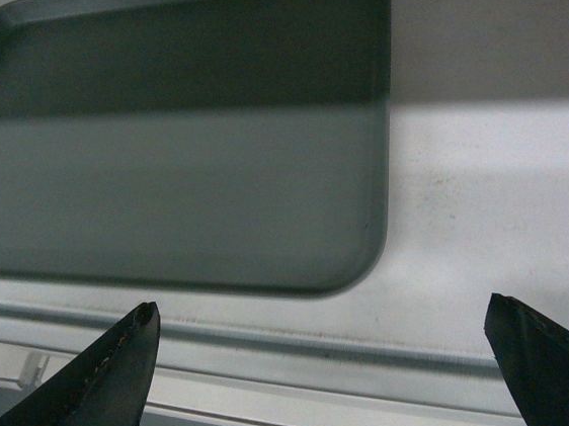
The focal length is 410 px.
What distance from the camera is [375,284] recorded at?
177 mm

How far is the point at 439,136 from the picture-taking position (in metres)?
0.206

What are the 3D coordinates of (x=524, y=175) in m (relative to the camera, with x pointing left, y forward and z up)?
(-0.109, 0.186, 0.017)

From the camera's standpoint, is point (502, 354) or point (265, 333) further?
point (265, 333)

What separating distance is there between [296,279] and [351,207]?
0.044 metres

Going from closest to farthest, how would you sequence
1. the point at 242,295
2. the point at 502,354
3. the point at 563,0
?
the point at 502,354, the point at 242,295, the point at 563,0

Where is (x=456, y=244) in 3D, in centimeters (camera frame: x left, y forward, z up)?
(-7.5, 17.8, -1.4)

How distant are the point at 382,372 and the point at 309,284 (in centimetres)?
4.7

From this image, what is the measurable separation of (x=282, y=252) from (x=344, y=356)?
5.5 centimetres

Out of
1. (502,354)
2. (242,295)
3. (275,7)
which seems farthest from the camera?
(275,7)

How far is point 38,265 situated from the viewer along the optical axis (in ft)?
0.740

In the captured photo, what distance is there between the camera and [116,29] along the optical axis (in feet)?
1.058

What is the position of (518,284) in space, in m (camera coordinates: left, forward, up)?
(-0.095, 0.165, -0.029)

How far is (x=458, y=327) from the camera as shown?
0.162m

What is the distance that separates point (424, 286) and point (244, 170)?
4.35 inches

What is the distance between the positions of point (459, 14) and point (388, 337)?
0.196 metres

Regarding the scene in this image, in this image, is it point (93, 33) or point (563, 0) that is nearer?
point (563, 0)

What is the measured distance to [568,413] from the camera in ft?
0.252

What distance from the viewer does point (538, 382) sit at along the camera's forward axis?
0.275 feet

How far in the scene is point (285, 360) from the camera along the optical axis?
17.4 centimetres

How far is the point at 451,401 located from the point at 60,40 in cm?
37.1

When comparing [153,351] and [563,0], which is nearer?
[153,351]

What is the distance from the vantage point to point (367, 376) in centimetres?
16.4
